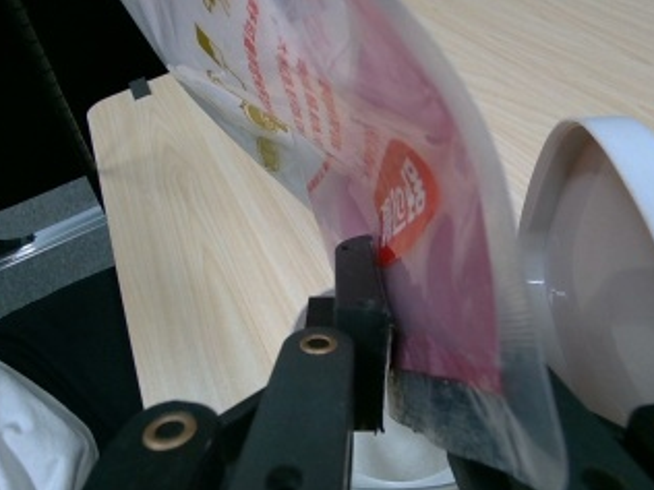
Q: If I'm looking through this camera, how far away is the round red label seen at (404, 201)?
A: around 8.2 cm
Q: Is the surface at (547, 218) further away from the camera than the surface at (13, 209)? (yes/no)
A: no
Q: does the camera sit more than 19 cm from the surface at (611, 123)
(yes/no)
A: no
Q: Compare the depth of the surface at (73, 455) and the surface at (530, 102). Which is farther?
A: the surface at (530, 102)
